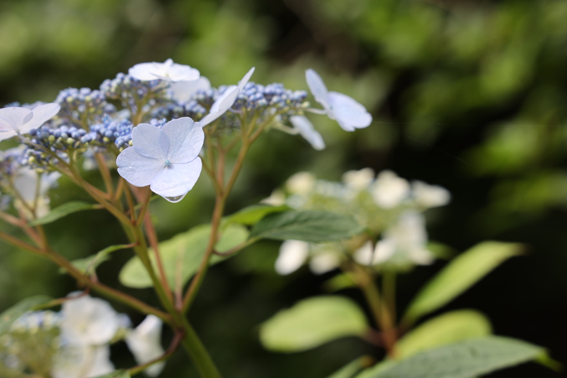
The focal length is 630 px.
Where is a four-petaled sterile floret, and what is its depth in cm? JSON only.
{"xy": [164, 158], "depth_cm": 20.6}
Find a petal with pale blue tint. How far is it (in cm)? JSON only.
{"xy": [226, 99], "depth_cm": 21.7}
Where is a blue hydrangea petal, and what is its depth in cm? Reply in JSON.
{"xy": [177, 180], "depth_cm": 20.0}
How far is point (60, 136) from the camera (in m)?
0.22
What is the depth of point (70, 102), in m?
0.24
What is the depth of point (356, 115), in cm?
25.8
